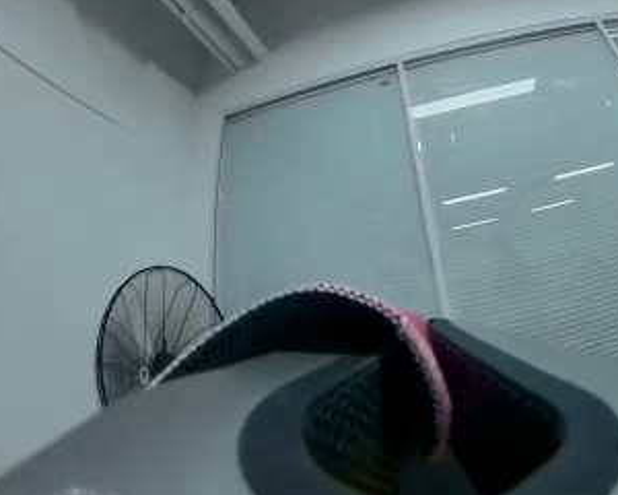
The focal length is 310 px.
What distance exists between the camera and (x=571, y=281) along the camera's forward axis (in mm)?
857

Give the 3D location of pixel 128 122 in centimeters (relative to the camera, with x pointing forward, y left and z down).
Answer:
(145.6, 91.5, -55.3)

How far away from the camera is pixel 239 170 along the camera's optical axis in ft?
5.40

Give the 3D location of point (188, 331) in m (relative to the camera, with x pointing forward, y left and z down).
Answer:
(1.237, 0.457, 0.317)

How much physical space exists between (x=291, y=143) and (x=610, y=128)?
1.49 m

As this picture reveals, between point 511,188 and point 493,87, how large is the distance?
0.50 metres

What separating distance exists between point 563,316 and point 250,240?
1351mm

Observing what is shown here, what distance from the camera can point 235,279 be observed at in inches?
60.54

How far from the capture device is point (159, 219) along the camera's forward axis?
156.5 cm

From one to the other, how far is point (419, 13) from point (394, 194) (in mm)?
1062

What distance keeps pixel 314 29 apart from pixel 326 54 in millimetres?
258

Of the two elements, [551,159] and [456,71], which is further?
[456,71]

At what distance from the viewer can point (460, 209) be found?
1.09 meters

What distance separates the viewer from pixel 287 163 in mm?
1508

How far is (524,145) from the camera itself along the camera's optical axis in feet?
3.23

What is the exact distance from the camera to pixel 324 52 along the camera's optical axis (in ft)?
5.02

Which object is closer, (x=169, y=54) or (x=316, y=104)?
(x=316, y=104)

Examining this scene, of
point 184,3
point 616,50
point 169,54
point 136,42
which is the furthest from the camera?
point 169,54

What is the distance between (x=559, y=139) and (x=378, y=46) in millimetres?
1035

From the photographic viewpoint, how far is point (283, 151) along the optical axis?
1.53m

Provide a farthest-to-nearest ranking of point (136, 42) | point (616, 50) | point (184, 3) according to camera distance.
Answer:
point (136, 42) > point (184, 3) > point (616, 50)

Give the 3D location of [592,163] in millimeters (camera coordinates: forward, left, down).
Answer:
(838, -1074, -282)
